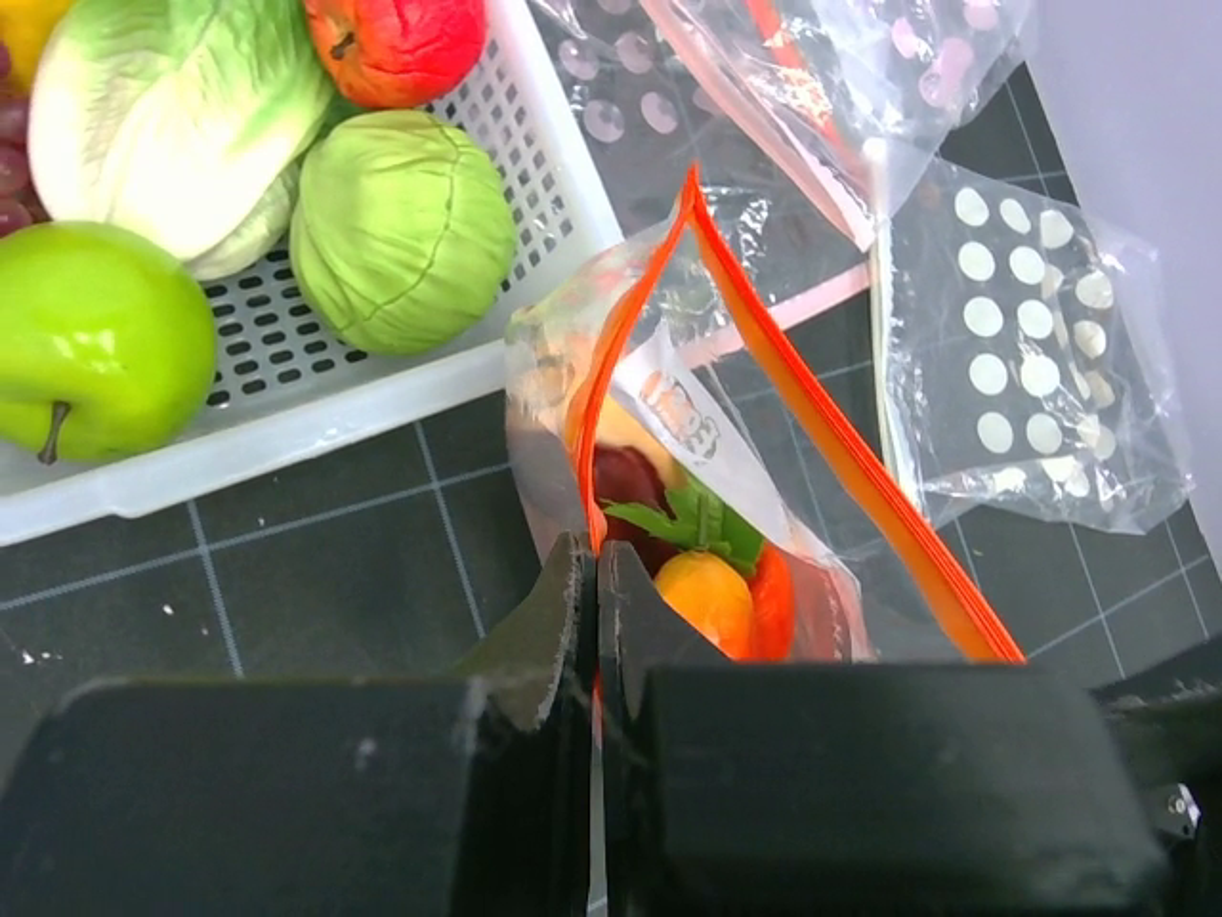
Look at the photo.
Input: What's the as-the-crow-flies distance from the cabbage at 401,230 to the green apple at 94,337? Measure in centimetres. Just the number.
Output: 10.7
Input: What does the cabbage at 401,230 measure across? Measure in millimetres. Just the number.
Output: 90
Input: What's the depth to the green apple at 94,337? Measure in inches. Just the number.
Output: 9.1
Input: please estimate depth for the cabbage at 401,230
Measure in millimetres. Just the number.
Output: 280
